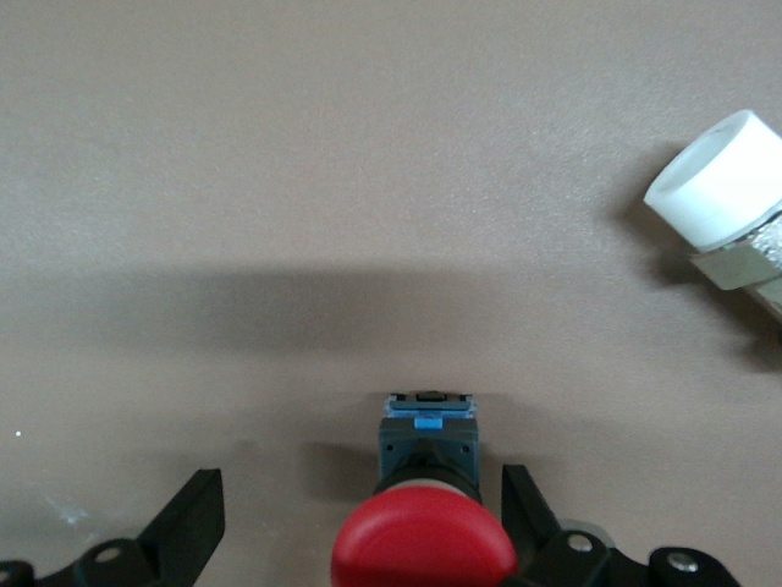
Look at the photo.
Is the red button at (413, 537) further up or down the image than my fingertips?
down
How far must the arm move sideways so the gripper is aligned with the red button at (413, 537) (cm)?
1.5 to the right
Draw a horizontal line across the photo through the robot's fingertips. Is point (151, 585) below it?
yes
